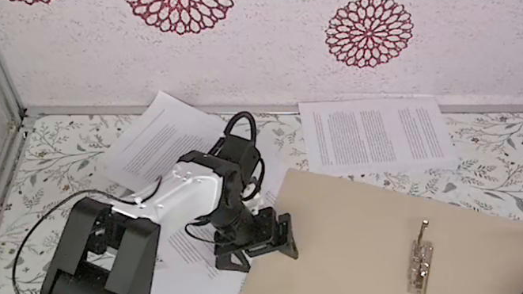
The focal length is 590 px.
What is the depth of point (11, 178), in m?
1.145
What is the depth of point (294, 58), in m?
1.190
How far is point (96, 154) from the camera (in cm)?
116.6
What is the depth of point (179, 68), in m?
1.198
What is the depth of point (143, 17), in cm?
111.0
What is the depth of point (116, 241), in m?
0.615
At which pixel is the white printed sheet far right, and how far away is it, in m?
(397, 136), 1.195 m
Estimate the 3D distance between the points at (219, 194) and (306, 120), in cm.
51.1
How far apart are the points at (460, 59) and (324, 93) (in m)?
0.285
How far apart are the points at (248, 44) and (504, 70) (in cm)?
53.3
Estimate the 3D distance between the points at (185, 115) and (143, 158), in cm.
14.1
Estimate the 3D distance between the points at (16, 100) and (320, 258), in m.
0.727
